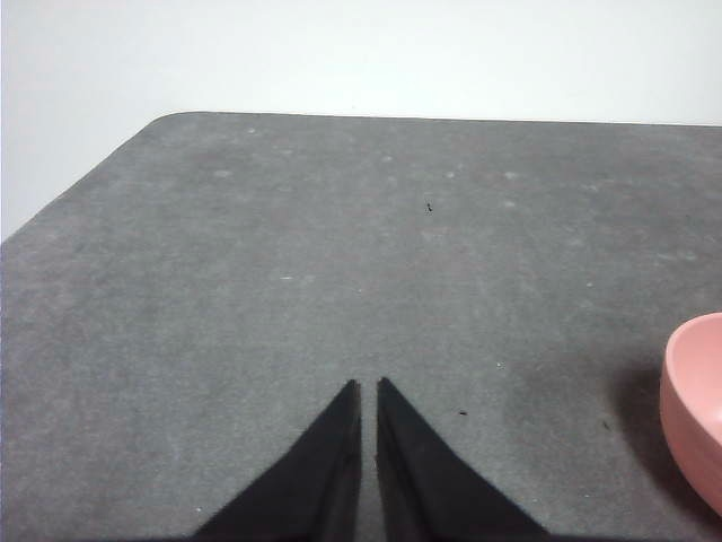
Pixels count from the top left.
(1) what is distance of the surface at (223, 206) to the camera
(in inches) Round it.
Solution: 19 inches
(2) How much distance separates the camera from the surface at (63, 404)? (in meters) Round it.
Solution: 0.28 meters
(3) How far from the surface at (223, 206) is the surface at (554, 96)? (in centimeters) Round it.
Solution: 47 centimeters
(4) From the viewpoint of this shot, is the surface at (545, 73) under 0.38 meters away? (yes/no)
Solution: no
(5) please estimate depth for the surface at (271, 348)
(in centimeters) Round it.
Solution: 31 centimeters
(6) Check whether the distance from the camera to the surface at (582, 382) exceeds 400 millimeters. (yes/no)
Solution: no
